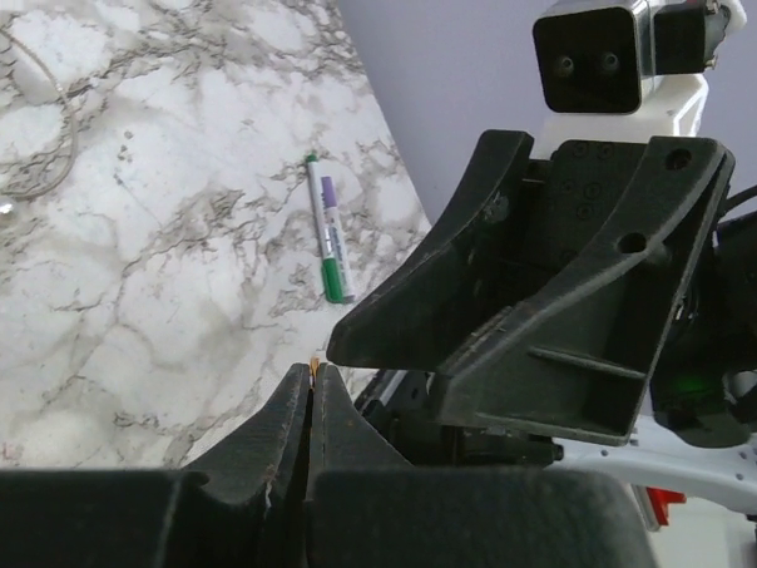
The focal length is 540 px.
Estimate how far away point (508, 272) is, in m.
0.217
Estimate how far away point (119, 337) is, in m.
0.322
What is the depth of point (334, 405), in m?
0.108
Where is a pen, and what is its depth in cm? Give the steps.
Pixel: (330, 263)
Endpoints: (313, 154), (335, 303)
Span in the image = √((335 − 313)² + (303 − 154)²) = 151 px
Real span ≈ 14.3 cm
Depth = focal length × real span ÷ span in the image = 540 × 14.3 ÷ 151 = 51.1 cm
